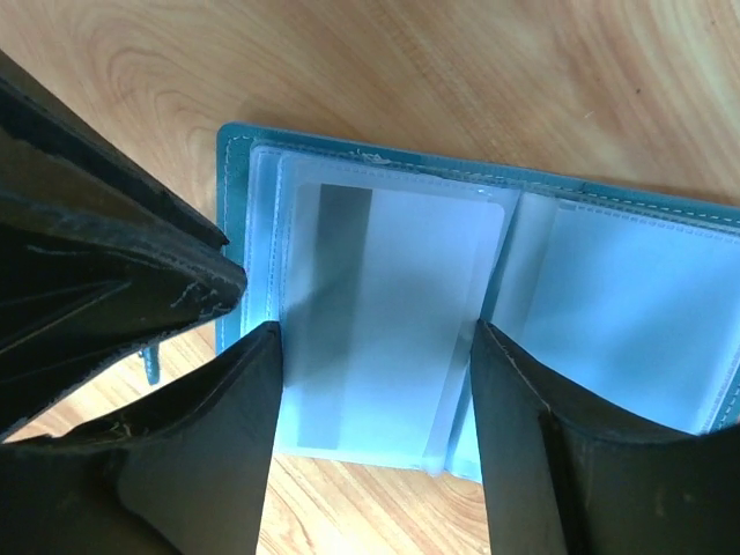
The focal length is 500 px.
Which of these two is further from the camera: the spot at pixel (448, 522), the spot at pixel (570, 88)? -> Of the spot at pixel (448, 522) and the spot at pixel (570, 88), the more remote from the camera is the spot at pixel (448, 522).
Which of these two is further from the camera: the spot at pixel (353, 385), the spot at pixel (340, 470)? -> Of the spot at pixel (353, 385) and the spot at pixel (340, 470), the more remote from the camera is the spot at pixel (340, 470).
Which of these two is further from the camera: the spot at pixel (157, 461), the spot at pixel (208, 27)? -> Of the spot at pixel (157, 461) and the spot at pixel (208, 27), the more remote from the camera is the spot at pixel (208, 27).
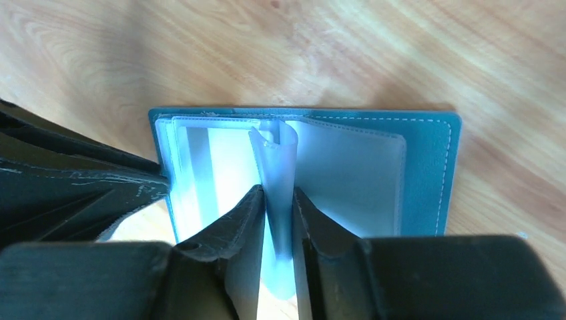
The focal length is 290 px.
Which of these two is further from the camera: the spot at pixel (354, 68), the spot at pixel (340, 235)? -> Of the spot at pixel (354, 68) and the spot at pixel (340, 235), the more remote from the camera is the spot at pixel (354, 68).
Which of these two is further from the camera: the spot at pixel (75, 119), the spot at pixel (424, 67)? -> Of the spot at pixel (75, 119) and the spot at pixel (424, 67), the more remote from the camera is the spot at pixel (75, 119).
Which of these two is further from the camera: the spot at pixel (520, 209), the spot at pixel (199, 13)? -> Of the spot at pixel (520, 209) and the spot at pixel (199, 13), the more remote from the camera is the spot at pixel (199, 13).
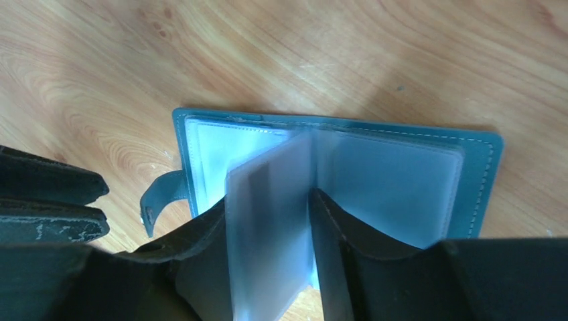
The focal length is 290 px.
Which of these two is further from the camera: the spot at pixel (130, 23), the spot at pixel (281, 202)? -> Of the spot at pixel (130, 23) and the spot at pixel (281, 202), the more remote from the camera is the spot at pixel (130, 23).
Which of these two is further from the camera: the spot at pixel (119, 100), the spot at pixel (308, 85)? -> Of the spot at pixel (119, 100) and the spot at pixel (308, 85), the more remote from the camera is the spot at pixel (119, 100).
